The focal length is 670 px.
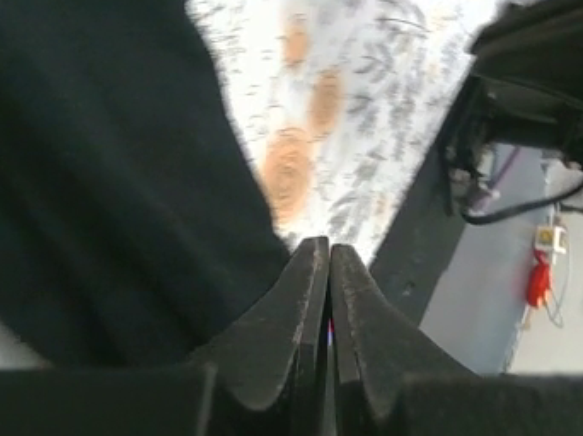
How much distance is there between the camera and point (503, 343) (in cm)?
83.1

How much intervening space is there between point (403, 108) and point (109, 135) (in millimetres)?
249

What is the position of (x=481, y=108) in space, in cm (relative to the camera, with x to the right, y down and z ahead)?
(14.3, -8.3, 49.2)

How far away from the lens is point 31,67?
0.431ft

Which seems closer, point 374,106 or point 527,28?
point 527,28

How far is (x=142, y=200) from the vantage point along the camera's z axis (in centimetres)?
15.9

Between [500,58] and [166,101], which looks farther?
[500,58]

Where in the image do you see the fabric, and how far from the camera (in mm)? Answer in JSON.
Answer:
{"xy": [7, 67], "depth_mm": 127}

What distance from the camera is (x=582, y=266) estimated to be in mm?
2617

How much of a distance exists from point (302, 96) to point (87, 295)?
0.143 meters

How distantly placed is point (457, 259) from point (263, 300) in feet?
1.529

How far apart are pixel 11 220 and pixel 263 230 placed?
3.50 inches

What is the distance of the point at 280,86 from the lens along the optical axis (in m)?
0.257

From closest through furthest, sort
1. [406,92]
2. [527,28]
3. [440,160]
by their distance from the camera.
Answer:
[527,28]
[406,92]
[440,160]

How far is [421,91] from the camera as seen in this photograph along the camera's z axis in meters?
0.396

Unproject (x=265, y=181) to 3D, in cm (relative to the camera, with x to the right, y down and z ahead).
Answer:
(-1.0, -1.4, 26.0)

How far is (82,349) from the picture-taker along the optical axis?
0.166 metres

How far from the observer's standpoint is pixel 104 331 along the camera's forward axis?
0.165 metres
